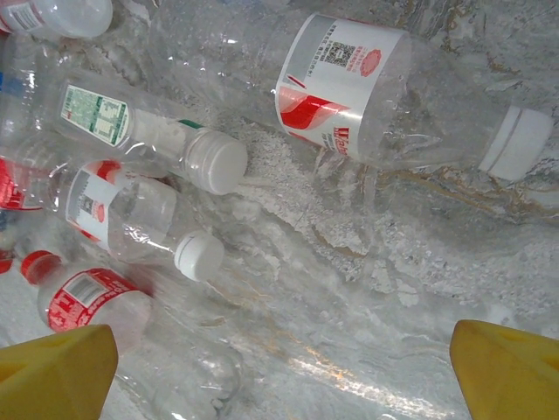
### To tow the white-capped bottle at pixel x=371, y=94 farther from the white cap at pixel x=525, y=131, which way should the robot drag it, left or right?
left

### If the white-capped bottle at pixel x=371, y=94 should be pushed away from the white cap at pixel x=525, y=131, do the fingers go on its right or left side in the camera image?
right

